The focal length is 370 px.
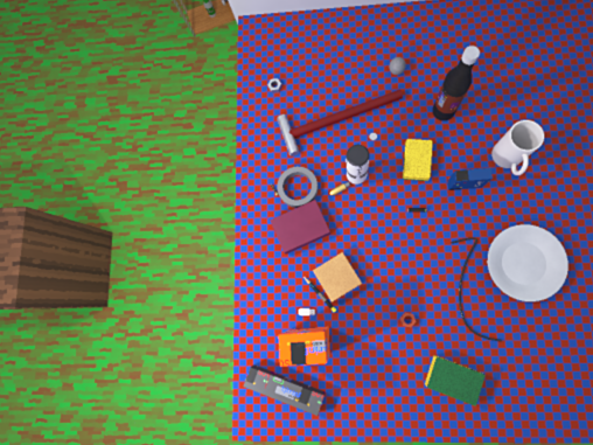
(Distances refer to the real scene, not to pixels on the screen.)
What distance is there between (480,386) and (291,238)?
0.557 meters

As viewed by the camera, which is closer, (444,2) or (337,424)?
(337,424)

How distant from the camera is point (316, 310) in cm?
91.7

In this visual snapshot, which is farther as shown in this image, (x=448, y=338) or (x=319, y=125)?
(x=319, y=125)

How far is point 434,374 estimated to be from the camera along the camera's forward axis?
2.677ft

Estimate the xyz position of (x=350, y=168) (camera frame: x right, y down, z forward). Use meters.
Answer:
(0.129, -0.126, 0.876)

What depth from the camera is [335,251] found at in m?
0.941

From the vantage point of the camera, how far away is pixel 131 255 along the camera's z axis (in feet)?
6.400

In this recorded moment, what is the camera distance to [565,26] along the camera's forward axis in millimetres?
981

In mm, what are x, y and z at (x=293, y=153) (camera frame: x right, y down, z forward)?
(-6, -182, 997)

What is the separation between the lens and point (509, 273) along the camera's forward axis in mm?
864

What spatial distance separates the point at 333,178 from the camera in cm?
98.4

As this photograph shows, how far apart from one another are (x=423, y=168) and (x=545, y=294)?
416 mm

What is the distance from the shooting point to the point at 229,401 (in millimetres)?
1724

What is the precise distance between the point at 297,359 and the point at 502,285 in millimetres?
518

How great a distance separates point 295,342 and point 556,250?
0.657 metres
